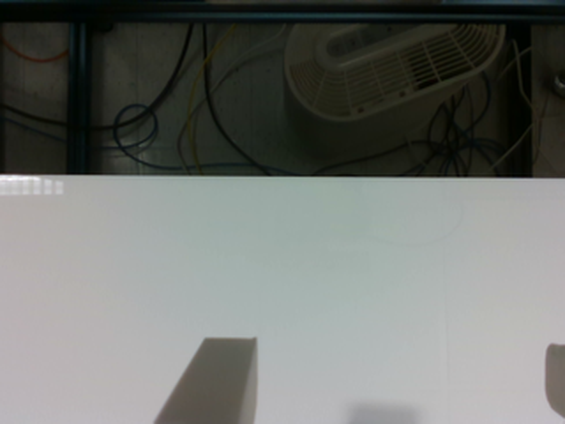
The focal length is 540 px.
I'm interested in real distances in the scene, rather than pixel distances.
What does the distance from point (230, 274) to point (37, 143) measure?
1.223 m

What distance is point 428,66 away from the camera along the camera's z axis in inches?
41.42

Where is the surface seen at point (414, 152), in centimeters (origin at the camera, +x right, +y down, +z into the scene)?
(34.9, -15.6, 145.3)

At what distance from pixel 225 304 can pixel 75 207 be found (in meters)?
0.149

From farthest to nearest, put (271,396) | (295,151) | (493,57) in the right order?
(295,151)
(493,57)
(271,396)

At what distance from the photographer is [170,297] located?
0.446 metres

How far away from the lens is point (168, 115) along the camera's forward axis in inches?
57.93

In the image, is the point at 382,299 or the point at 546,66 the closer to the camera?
the point at 382,299

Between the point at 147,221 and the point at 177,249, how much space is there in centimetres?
3.4

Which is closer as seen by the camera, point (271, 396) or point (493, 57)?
point (271, 396)

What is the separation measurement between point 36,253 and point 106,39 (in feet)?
3.889

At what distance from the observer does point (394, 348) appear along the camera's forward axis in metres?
0.442

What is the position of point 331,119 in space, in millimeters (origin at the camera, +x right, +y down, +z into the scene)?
(91, -177, 1043)

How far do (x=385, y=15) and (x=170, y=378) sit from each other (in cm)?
37.7

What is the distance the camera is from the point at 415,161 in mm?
1452

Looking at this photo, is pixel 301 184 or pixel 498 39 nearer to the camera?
pixel 301 184

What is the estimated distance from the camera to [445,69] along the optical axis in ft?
3.446

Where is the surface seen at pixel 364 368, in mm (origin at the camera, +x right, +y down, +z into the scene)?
(66, 128, 442)

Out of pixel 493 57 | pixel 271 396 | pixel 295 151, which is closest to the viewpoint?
pixel 271 396

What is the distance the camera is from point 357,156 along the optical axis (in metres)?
1.451

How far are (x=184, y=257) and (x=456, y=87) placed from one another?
0.829m

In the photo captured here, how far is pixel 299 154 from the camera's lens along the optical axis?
1.456m

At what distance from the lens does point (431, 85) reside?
1042 mm
